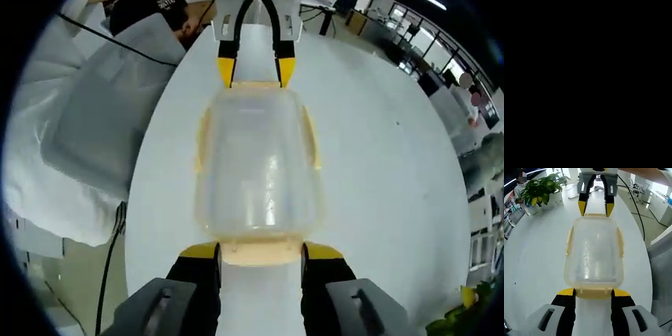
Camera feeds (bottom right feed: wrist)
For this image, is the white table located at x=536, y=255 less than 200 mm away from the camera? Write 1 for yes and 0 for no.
0
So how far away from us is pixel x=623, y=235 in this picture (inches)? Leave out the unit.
10.1
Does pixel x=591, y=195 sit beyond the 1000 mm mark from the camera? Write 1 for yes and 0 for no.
0
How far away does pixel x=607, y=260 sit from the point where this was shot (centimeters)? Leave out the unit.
17.5
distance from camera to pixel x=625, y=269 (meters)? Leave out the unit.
0.198
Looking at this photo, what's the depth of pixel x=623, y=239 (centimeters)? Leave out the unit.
24.6
